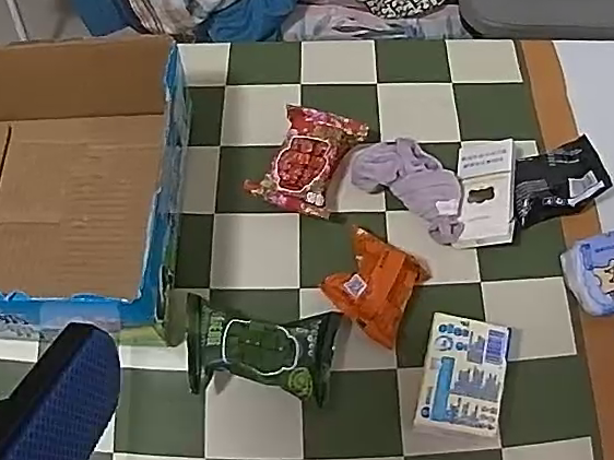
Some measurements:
To tow the white card near (488, 193) toward the nearer side edge of the picture, do you pull it right? Yes
Sweeping the red packet near (304, 160) away from the white card near (488, 193) means moving it which way in the image, right or left? Left
To put the green packet near (262, 350) on the opposite side of the black pouch in the camera's view, should it be moved left or right? Right
If you crop this photo a little at a time from the bottom edge, which of the orange packet near (377, 285) or the black pouch gets cut off first? The orange packet
A robot computes the horizontal offset from the green packet near (262, 350) to the black pouch in image pixels, with x increasing rightward. Is that offset negative or positive? Positive
